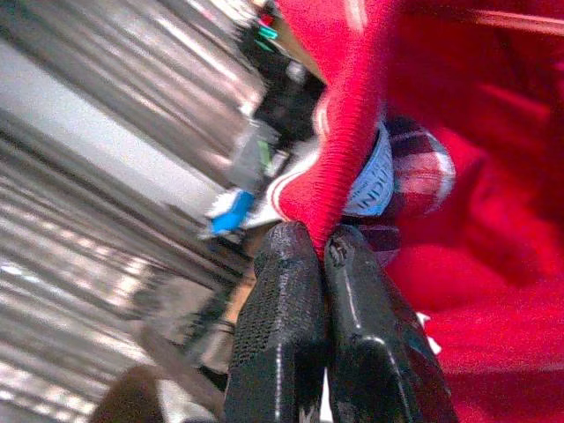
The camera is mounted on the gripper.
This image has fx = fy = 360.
- At what distance from the camera does pixel (295, 218) appear?
(A) 47.9 cm
(B) 9.6 cm
(C) 16.4 cm
(D) 28.0 cm
- (B)
- How much is the distance from pixel (240, 337) to pixel (322, 361)?
- 1.5 cm
- Less than 8.6 cm from the camera: is that where pixel (359, 293) is?
(A) Yes
(B) No
- (A)
- Judging from the image, how far is pixel (295, 218) from pixel (272, 258)?
- 2.4 cm
